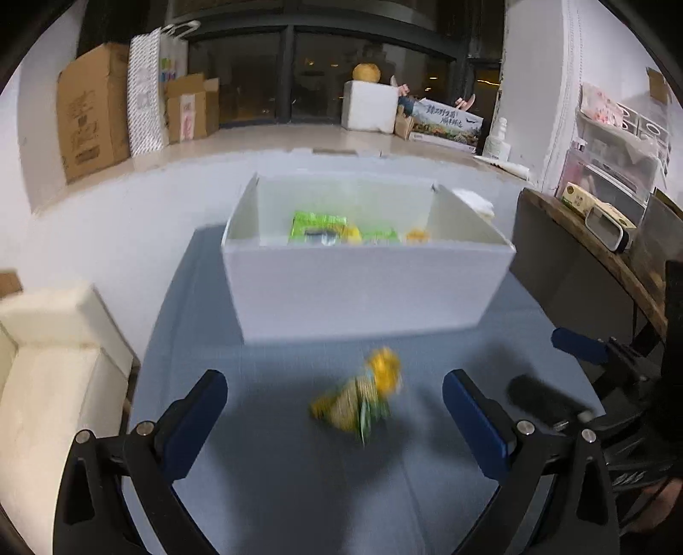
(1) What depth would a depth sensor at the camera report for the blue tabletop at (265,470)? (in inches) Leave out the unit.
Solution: 6.7
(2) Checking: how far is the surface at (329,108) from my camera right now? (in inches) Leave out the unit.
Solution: 32.8
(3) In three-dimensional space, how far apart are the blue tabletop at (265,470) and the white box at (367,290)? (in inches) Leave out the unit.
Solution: 7.0
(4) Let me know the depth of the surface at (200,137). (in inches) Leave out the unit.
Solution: 23.6
